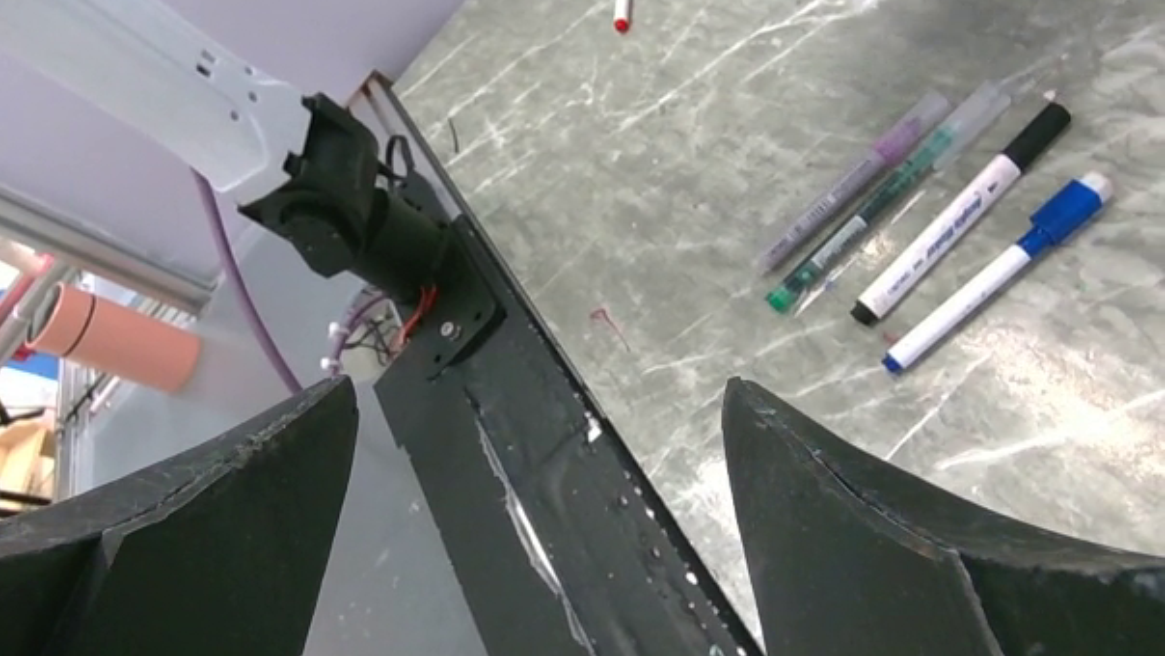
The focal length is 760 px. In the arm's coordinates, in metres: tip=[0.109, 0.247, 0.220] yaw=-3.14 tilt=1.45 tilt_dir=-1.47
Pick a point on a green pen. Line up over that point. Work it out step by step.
Green pen: pixel (986, 103)
Spot straight below the gripper: (895, 575)
Offset right in the image ≈ 0.084 m
Offset up in the image ≈ 0.199 m
Image right, in the arm's axes = (cos(yaw), sin(yaw)) = (cos(-3.14), sin(-3.14)) = (-1.000, -0.002)
Image up, in the arm's axes = (-sin(yaw), cos(yaw)) = (0.002, -1.000)
Move = offset right × image right + offset up × image up = 0.084 × (-1.000, -0.002) + 0.199 × (0.002, -1.000) = (-0.084, -0.199) m
Goal = tip + move = (0.109, 0.247) + (-0.084, -0.199) = (0.025, 0.048) m
Distance to move = √((-0.084)² + (-0.199)²) = 0.216 m
Lined up to begin with (within 0.02 m)? 0.216 ≥ 0.02, so no
